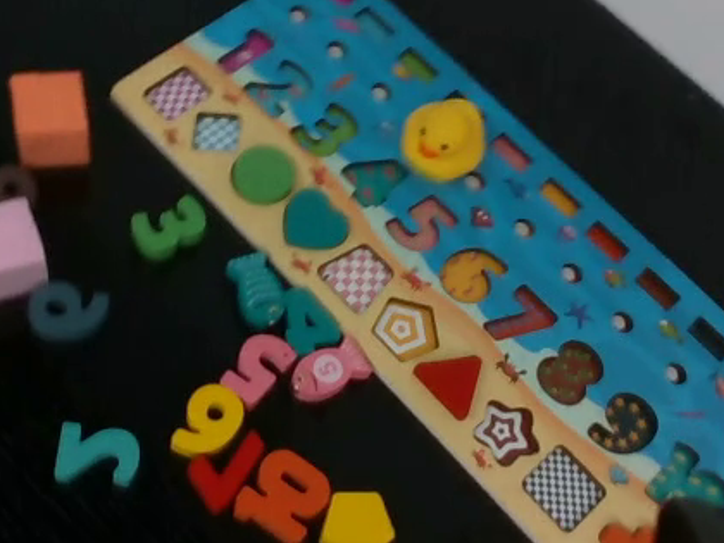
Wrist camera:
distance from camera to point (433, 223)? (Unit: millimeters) 616 millimeters
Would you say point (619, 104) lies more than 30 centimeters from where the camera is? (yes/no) yes
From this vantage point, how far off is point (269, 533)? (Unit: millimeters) 507 millimeters
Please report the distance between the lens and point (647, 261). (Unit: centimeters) 64.0 centimeters
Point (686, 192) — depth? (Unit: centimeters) 67.8 centimeters
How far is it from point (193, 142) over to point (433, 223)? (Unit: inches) 5.8 inches
